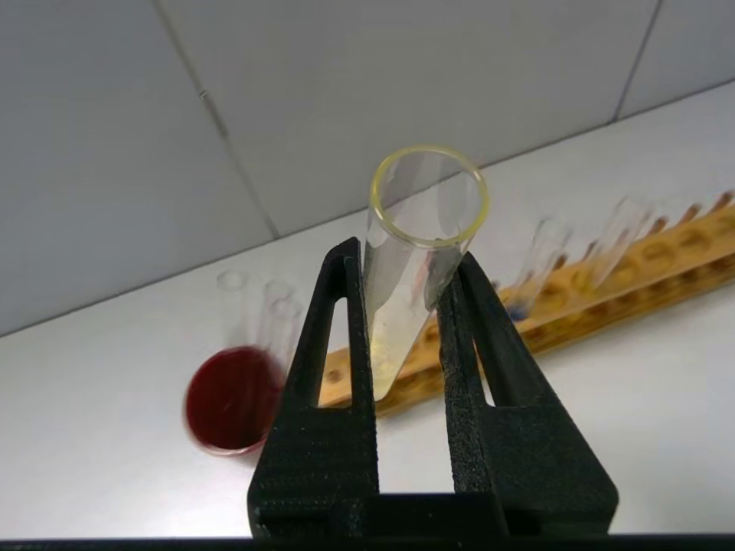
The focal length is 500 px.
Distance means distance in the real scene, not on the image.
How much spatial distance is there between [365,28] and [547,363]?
31.6cm

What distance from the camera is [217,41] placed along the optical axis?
1.127 ft

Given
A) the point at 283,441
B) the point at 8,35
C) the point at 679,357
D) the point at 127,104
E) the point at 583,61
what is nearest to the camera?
the point at 283,441

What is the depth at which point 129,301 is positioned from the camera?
53.4cm

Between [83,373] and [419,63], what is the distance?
17.43 inches

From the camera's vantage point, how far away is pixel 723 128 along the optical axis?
1.770 feet

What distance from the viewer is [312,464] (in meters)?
0.073

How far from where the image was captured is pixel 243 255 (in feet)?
1.777

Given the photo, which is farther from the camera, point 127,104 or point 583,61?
point 583,61

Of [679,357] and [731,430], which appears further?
[679,357]

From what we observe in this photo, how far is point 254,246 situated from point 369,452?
481mm

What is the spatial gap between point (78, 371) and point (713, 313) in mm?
612

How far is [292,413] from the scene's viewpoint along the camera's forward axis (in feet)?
0.267

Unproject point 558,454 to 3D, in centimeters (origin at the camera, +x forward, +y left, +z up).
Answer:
(7.3, -2.8, -2.6)

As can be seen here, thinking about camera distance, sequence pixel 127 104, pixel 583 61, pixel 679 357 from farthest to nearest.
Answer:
pixel 583 61, pixel 679 357, pixel 127 104

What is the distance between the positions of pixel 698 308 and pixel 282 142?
1.312 ft

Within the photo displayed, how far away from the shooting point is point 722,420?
395mm

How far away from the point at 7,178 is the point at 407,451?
390 millimetres

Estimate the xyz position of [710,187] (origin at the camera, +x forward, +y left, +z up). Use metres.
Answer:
(0.505, -0.351, 0.090)

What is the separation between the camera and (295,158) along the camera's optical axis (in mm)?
453

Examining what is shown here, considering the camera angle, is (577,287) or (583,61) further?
(583,61)

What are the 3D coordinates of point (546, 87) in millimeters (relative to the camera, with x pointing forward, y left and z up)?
(476, -172, 181)

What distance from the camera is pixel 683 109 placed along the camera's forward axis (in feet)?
1.833
